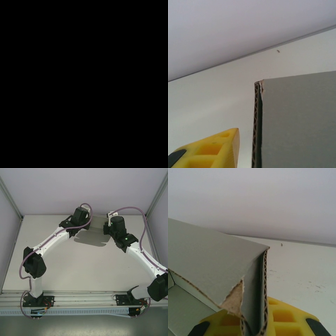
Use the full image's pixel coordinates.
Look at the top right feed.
[request] Report the point-to-point distance between point <230, 96> and point <309, 29>. Report lengths in inches. Round it.
[reply] 15
[request] At what distance from the camera does point <264, 46> appear? Report lengths in inches. Round it.
[reply] 19
[request] Point <314, 54> or point <230, 96>, farther from camera?
[reply] point <314, 54>
[request] Does point <309, 29> or point <184, 108> sit farther from the camera?
[reply] point <309, 29>
[request] Find the real distance, not the image one, between point <314, 54> and point <252, 91>. Report lengths in inches. Round it.
[reply] 10
[request] How far off is point <314, 55> from whoever took this picture? Report lengths in inches. Round it.
[reply] 18
[request] Work out how far point <252, 91> is from the camera's viewpoint. Report lengths in inches. Round it.
[reply] 16
[request] I need the actual distance from point <264, 46> to point <314, 55>, not the on-screen one. Report lengths in inches. Round it.
[reply] 7
